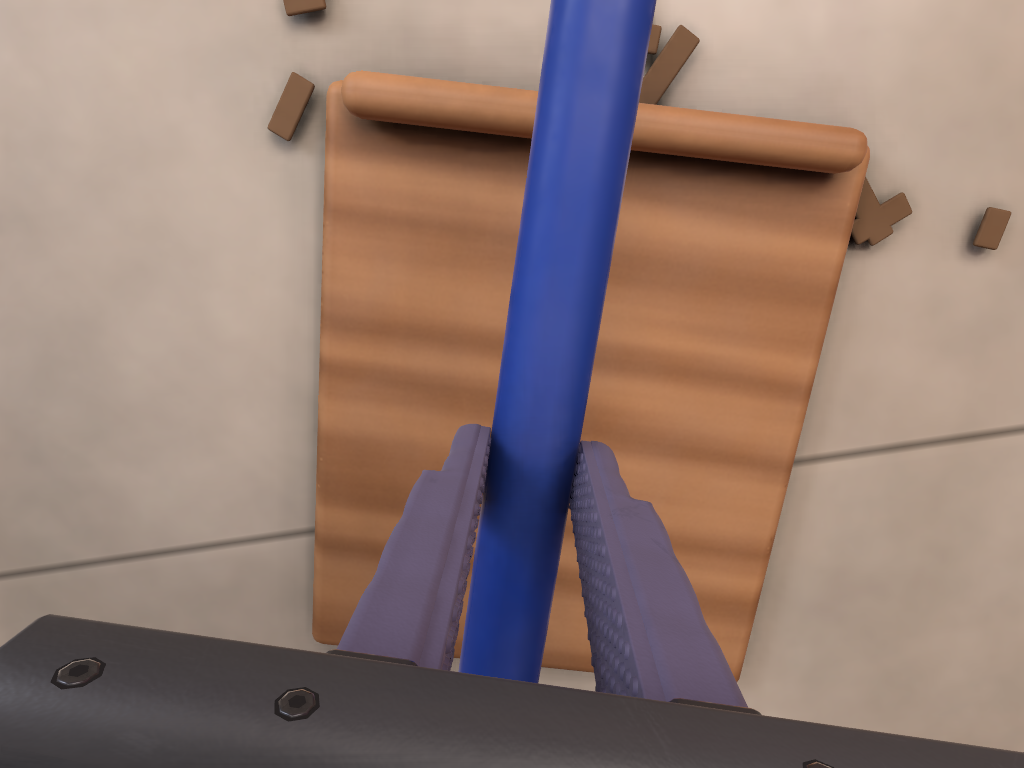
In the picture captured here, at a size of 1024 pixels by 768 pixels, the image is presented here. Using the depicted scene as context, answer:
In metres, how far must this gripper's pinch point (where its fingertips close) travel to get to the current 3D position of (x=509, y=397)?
0.03

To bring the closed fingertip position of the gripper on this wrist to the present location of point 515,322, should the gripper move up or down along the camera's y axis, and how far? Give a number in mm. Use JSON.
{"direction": "up", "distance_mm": 47}

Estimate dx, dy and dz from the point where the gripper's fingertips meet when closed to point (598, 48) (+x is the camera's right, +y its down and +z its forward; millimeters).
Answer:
(17, -120, -43)

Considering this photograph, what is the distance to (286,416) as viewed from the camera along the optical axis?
384 mm

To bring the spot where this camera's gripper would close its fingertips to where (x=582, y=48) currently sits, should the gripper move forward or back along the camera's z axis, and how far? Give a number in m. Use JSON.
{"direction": "back", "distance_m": 0.043}

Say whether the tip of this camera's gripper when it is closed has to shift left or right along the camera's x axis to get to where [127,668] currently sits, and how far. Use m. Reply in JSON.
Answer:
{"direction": "left", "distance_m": 0.050}

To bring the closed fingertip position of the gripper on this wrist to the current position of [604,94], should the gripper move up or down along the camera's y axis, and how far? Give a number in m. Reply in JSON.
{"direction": "up", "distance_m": 0.109}

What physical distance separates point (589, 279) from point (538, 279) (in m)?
0.01

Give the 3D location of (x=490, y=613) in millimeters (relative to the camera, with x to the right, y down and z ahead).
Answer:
(-7, 78, 203)

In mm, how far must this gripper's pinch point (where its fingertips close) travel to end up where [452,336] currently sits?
160

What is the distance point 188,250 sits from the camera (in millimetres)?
358

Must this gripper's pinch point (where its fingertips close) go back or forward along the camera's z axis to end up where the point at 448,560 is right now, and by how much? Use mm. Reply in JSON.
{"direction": "back", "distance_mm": 88}

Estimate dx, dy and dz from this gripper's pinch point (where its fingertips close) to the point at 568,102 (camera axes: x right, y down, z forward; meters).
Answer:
(0.009, -0.107, -0.039)

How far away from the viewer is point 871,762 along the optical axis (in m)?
0.07

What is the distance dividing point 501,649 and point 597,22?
196 mm

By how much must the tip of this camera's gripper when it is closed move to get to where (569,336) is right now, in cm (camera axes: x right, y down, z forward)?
(1.1, -4.3, -2.5)

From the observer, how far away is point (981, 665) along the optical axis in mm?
424

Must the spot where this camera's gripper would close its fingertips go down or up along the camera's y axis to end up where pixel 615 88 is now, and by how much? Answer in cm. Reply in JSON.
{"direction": "up", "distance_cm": 11.1}

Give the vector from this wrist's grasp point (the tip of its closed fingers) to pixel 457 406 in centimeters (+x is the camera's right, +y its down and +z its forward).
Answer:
(-4.0, -1.5, 15.6)
